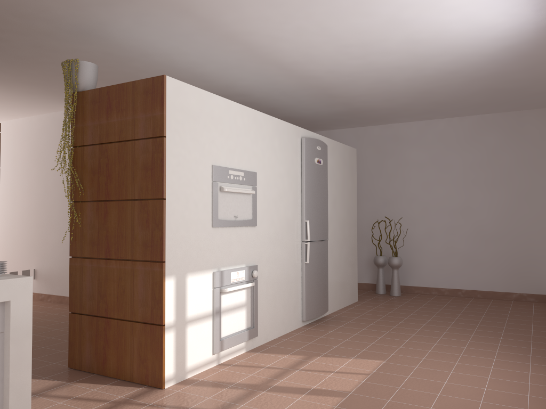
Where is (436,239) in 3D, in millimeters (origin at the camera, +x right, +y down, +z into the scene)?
(2319, 496, 6710)

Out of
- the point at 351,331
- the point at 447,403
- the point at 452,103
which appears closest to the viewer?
the point at 447,403

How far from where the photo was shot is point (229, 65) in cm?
437

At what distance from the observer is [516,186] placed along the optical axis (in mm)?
6235

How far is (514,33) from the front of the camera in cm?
364

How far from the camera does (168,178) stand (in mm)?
3051

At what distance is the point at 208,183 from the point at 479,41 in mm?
2452

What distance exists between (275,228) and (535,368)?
7.43ft

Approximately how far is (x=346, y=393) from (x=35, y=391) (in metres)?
1.93

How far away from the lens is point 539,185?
6106 millimetres

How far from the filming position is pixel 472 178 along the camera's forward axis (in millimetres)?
6497

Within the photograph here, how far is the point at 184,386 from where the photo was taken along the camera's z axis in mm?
3026

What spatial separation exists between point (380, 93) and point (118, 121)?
322 centimetres

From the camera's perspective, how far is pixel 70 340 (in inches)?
134

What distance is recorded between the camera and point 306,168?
4767 mm

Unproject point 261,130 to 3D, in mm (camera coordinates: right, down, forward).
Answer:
(-99, -639, 4094)

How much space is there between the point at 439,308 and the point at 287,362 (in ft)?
9.32

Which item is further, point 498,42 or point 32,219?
point 32,219

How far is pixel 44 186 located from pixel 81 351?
3642 mm

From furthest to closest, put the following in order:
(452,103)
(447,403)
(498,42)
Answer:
(452,103) > (498,42) > (447,403)

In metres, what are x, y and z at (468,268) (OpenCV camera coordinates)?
(2.68, 0.88, 6.49)

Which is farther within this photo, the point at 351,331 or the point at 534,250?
the point at 534,250

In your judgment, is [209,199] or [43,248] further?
[43,248]
